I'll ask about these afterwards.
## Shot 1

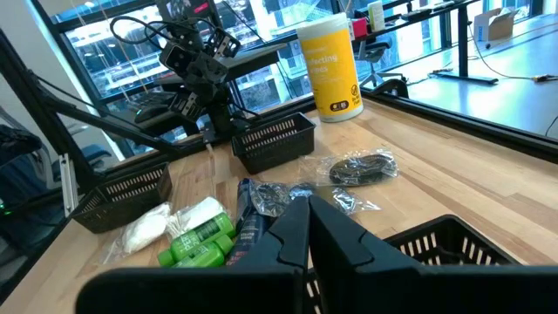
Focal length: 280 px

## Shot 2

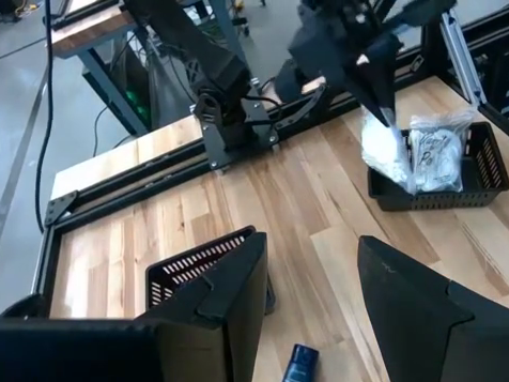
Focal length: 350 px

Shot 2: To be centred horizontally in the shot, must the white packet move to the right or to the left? left
